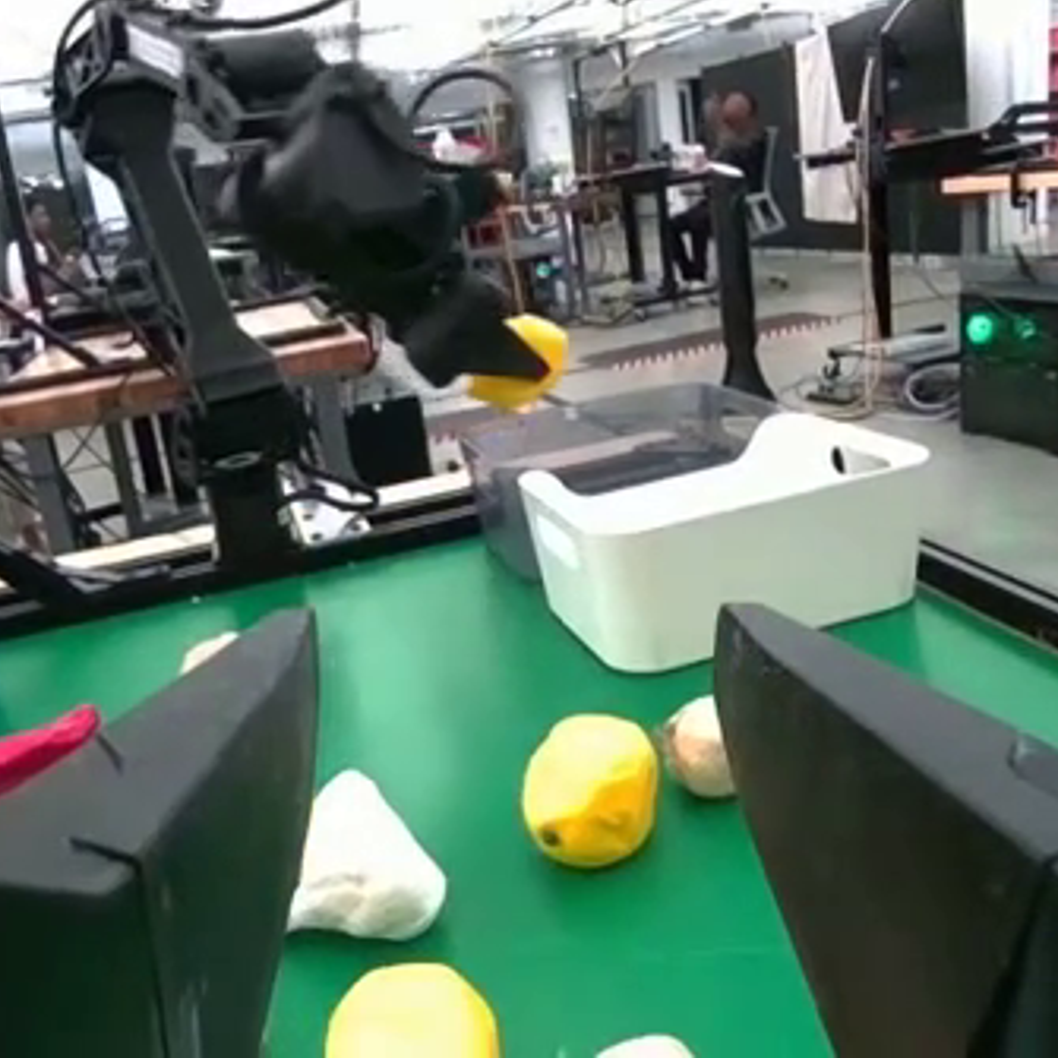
> Would you say the fruit located at <589, 778> is wider than 10 centimetres? Return JSON.
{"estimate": false}
> what depth is the fruit located at <589, 778> at
I need it in centimeters. Return JSON.
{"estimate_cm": 38.4}
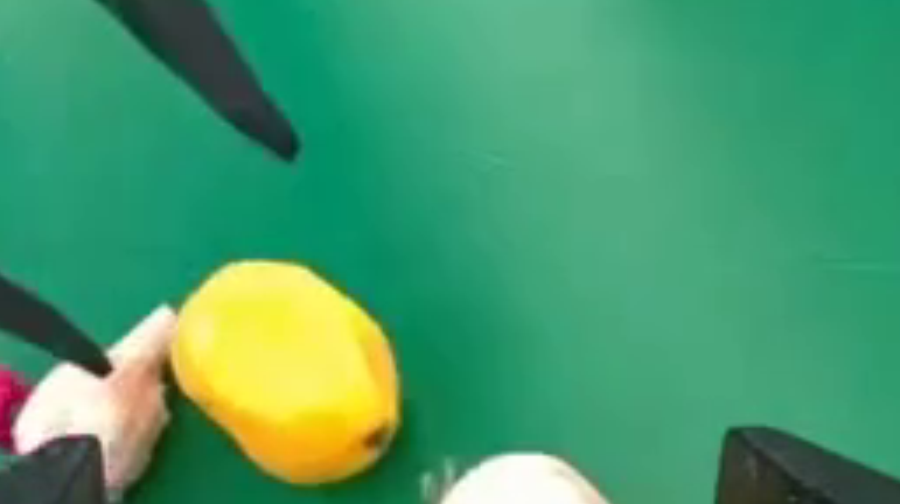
> Would you say the lemon located at <285, 369> is wider than 9 centimetres? Return JSON.
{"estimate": false}
> what depth is the lemon located at <285, 369> at
I need it in centimeters. Return JSON.
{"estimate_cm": 28.4}
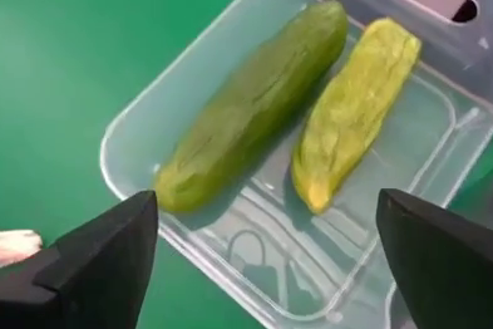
> Would you say the green cucumber located at <249, 111> is wider than 2 centimetres? Return JSON.
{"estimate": true}
> what depth is the green cucumber located at <249, 111> at
I need it in centimeters. Return JSON.
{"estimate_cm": 22.1}
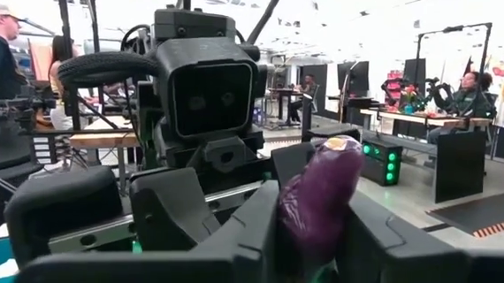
> Would you say the dark purple toy eggplant located at <316, 194> is wider than 3.7 centimetres? Return JSON.
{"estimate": false}
> what depth is the dark purple toy eggplant located at <316, 194> at
I need it in centimeters. Return JSON.
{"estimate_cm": 8.2}
